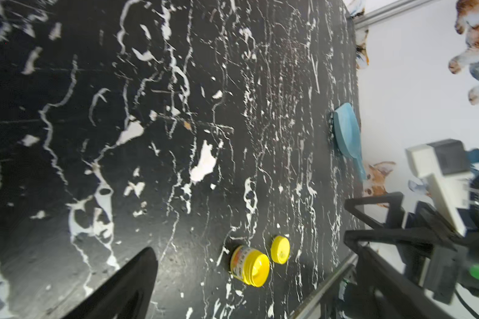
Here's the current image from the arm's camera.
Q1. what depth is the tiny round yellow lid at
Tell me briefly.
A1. Roughly 28.8 centimetres from the viewpoint.

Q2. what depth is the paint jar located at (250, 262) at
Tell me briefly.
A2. Roughly 21.6 centimetres from the viewpoint.

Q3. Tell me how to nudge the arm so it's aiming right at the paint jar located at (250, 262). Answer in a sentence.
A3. You'd go 0.8 centimetres to the left and 11.6 centimetres down.

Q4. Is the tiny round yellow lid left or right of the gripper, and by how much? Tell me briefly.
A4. Probably 3.3 centimetres to the right.

